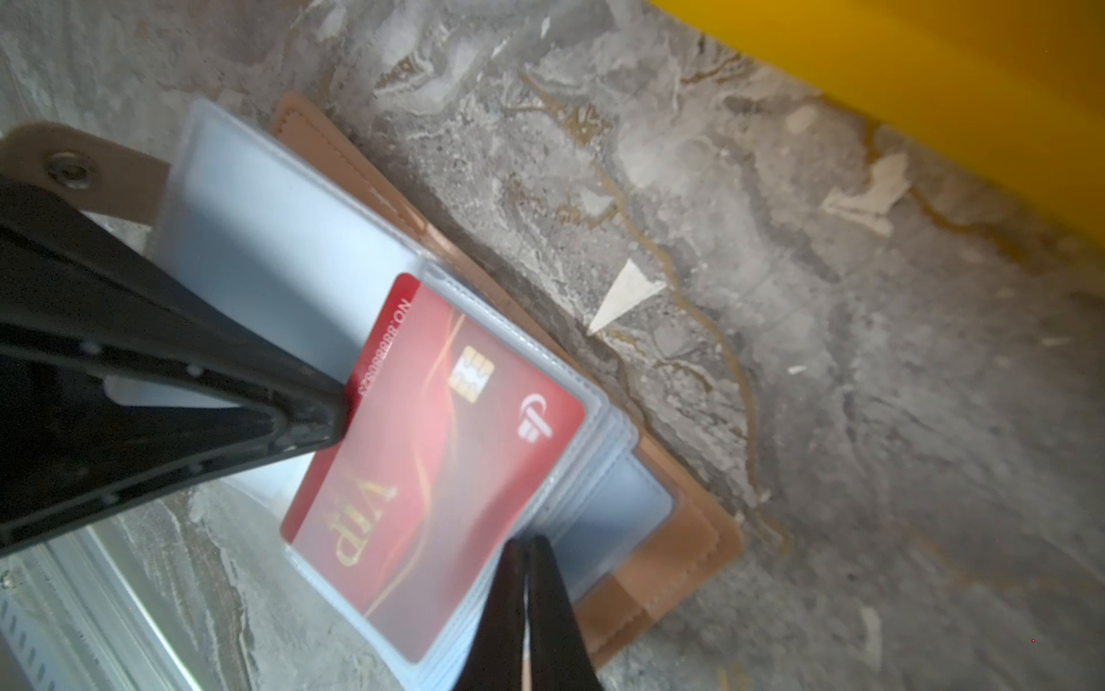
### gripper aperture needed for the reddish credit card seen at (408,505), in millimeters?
47 millimeters.

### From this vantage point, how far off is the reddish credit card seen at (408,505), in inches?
3.8 inches.

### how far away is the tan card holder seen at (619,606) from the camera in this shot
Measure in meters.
0.096 meters.

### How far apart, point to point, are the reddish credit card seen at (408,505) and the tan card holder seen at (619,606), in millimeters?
58 millimeters.

